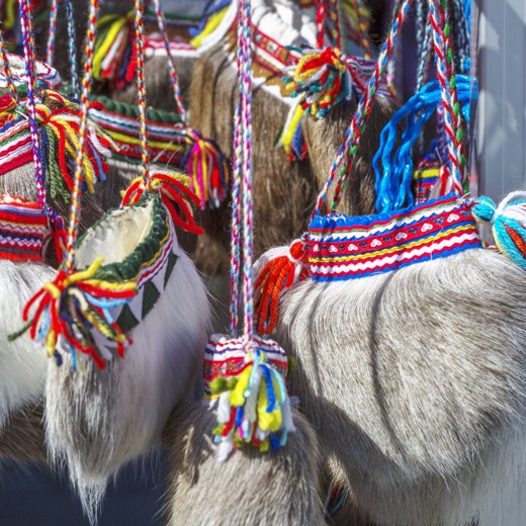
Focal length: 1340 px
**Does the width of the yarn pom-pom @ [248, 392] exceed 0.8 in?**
Yes

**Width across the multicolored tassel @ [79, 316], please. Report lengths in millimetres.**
84 mm

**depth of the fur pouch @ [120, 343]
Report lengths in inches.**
34.5 in

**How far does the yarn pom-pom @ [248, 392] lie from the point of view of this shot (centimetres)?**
87.7 cm

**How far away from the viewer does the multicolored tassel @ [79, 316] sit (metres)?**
0.851 m

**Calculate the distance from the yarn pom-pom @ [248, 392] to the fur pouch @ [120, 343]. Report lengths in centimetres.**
8.9 cm

